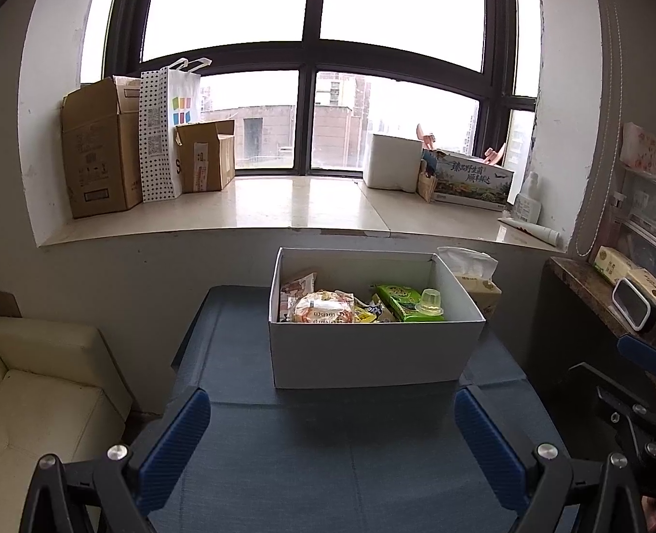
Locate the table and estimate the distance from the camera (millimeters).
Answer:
[320, 488], 260 millimeters

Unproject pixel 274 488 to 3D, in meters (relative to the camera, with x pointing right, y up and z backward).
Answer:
(-0.062, -0.242, -0.255)

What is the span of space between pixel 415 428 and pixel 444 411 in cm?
5.6

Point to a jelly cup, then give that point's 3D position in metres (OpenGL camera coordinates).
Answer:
(429,303), at (0.161, -0.056, -0.448)

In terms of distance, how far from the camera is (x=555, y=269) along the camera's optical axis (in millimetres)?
611

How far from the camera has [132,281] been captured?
58.6 cm

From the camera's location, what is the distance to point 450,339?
36.6 cm

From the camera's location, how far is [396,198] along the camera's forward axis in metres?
0.853

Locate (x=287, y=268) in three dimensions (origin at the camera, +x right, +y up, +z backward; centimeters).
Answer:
(-7.3, -0.3, -52.6)

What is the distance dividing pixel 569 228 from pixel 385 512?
0.835 metres

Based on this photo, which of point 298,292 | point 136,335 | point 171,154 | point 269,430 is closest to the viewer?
point 269,430

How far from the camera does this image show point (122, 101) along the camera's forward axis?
55.6 cm

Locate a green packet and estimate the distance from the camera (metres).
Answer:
[399, 299], 0.479 metres

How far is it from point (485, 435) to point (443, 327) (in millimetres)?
293

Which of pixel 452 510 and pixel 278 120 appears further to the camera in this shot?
pixel 278 120

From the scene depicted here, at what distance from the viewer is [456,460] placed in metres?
0.289

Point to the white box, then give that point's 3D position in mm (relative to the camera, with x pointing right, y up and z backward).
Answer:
(368, 354), at (52, -112, -364)

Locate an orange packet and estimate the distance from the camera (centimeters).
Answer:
(324,308), 40.1 centimeters

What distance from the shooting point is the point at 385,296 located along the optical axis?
1.630 feet

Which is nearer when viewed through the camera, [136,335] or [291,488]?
[291,488]

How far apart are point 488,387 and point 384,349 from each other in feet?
0.676

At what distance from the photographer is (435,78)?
89.7 centimetres
